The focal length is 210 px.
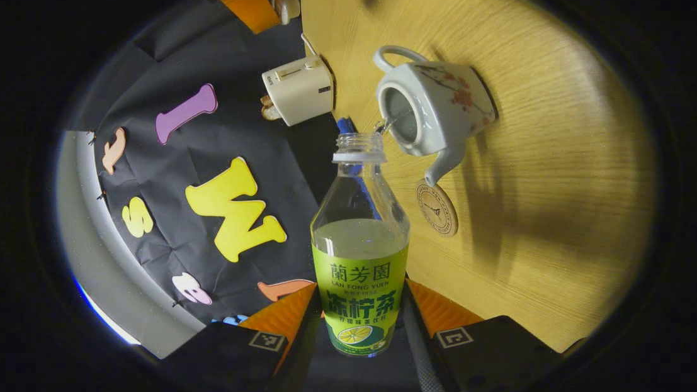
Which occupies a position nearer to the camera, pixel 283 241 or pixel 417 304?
pixel 417 304

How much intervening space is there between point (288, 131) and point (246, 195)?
0.278 meters

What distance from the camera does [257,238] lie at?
2.118ft

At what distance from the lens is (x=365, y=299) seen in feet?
0.329

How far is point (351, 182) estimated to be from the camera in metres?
0.109

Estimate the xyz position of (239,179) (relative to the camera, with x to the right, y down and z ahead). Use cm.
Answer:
(-36.7, -6.7, 60.6)

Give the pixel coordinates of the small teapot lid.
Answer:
(285, 7)

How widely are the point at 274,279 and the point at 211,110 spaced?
784 mm

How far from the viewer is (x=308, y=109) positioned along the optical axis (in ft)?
1.579

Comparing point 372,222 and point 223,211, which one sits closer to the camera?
point 372,222

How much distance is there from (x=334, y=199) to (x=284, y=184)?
1.818 feet

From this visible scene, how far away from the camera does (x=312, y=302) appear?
0.112 m

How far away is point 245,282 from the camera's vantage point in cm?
68.5

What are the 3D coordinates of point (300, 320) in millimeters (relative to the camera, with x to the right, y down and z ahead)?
(-27, 75, 86)

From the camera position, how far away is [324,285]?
0.110 m

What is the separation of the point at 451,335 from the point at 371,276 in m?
0.055

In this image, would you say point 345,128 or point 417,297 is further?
point 345,128

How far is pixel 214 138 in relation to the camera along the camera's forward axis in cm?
58.7
